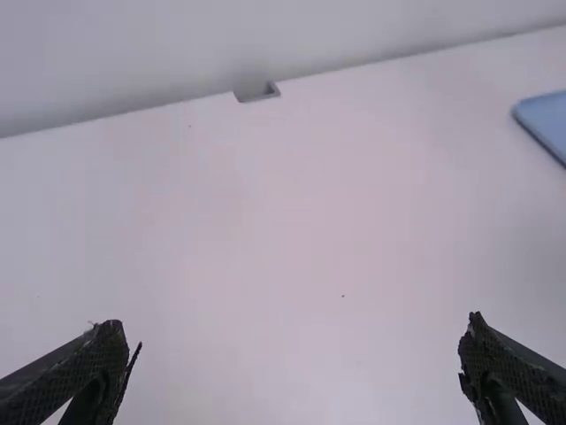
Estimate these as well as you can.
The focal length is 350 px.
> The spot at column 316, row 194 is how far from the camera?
41.5 cm
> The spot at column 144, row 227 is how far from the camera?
36.7 cm
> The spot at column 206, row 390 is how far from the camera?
28.9 cm
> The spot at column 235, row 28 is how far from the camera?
45.8 cm
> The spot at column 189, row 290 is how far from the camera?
33.4 cm
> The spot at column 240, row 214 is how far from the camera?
38.8 cm
